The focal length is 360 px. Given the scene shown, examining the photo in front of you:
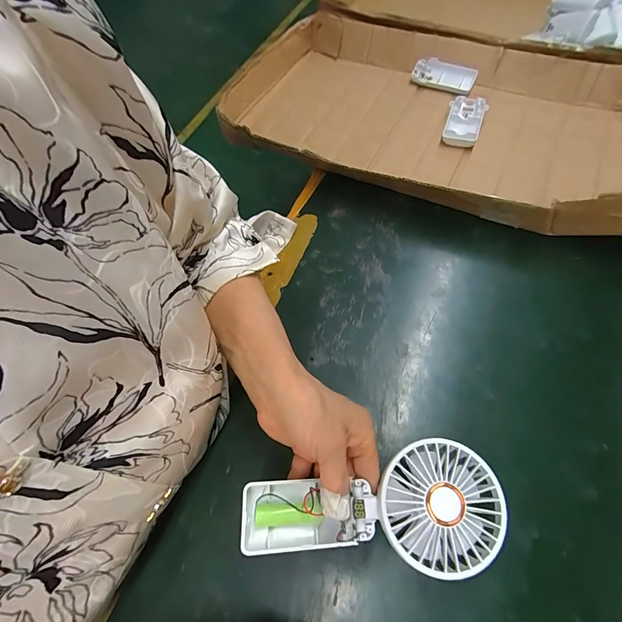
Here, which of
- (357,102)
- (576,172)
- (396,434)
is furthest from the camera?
(357,102)

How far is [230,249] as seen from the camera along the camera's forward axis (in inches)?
12.88

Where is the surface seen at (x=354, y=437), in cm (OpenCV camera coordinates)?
(3.3, 9.3, 25.2)

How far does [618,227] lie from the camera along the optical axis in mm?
344

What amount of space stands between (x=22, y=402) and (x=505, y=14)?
99.6cm

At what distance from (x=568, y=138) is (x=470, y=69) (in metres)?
0.180

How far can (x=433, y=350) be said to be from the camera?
33.7 cm

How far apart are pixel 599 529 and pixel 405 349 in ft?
0.666

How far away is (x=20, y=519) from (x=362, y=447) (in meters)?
0.193

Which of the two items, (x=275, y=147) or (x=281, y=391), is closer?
(x=281, y=391)

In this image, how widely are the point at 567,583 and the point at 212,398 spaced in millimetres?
288

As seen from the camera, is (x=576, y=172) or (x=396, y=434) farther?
(x=576, y=172)

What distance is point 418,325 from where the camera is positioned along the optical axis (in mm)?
350

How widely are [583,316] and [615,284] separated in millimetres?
54

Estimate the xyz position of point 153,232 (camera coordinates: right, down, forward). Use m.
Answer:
(-0.084, -0.041, 0.200)

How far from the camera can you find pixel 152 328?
0.654 feet

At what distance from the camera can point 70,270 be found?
16.1 centimetres

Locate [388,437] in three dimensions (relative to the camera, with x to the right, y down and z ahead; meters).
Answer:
(0.068, 0.110, 0.298)

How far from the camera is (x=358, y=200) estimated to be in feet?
1.491

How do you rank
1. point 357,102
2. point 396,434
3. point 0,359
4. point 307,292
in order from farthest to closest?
point 357,102 > point 307,292 > point 396,434 > point 0,359

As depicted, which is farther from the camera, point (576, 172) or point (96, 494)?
point (576, 172)

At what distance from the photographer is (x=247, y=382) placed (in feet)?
0.891

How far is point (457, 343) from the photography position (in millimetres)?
337
